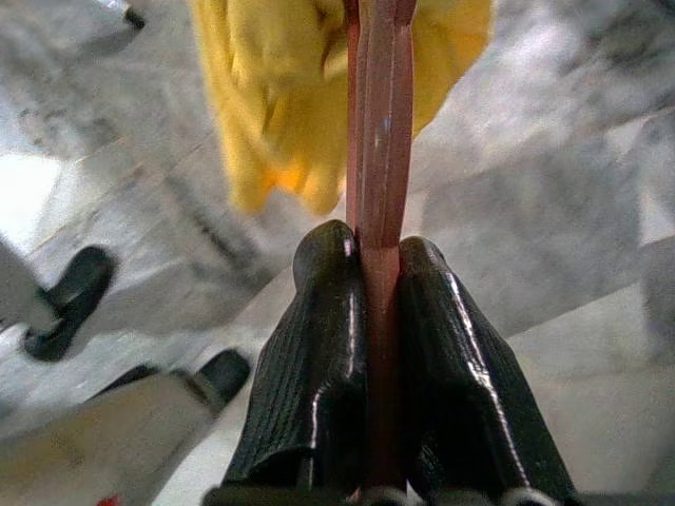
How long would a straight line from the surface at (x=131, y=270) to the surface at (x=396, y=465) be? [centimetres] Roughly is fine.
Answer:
It's about 68 cm.
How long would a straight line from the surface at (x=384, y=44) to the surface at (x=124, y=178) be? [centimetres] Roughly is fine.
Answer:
It's about 71 cm.
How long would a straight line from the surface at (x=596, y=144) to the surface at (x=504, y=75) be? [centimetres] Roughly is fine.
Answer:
It's about 23 cm.
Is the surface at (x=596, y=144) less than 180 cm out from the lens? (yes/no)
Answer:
yes
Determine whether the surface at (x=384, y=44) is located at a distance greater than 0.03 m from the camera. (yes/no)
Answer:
yes
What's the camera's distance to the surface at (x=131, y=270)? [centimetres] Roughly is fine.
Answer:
I'd say 66 cm.
